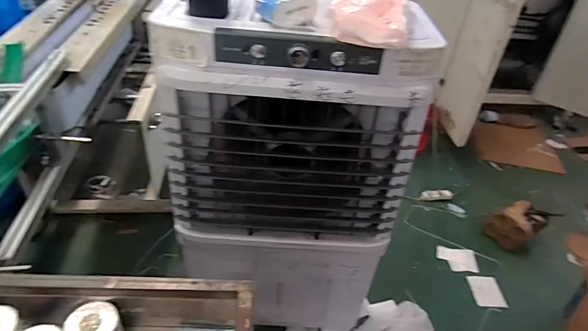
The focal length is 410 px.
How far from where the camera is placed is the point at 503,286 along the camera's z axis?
7.208ft

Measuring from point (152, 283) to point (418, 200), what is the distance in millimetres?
2071

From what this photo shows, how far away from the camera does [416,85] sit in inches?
37.09

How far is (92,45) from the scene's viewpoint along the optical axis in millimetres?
1542

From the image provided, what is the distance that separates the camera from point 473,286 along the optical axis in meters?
2.13

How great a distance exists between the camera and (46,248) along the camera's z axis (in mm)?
2143

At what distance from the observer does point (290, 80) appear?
3.069 feet

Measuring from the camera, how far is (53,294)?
0.92m

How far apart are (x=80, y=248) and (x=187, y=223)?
117.0cm

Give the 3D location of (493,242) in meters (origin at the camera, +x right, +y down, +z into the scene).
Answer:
(1.165, 0.446, 2.353)

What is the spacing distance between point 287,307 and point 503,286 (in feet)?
4.38

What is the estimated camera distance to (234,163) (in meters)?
1.18

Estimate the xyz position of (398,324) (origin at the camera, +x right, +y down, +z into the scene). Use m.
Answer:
(0.463, 0.698, 1.800)

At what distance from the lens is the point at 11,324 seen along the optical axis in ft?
2.78

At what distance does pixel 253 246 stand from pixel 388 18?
0.85m

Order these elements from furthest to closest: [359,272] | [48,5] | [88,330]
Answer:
[48,5] → [359,272] → [88,330]

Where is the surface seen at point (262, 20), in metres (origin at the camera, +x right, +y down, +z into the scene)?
(-0.075, -0.351, 0.974)

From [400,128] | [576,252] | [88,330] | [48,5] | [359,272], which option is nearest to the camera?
[88,330]

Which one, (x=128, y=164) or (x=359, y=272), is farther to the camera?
(x=128, y=164)

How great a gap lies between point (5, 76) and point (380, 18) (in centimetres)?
123.8

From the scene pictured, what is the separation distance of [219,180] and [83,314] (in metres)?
0.48

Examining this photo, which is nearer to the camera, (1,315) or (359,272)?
(1,315)

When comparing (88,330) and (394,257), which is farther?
(394,257)
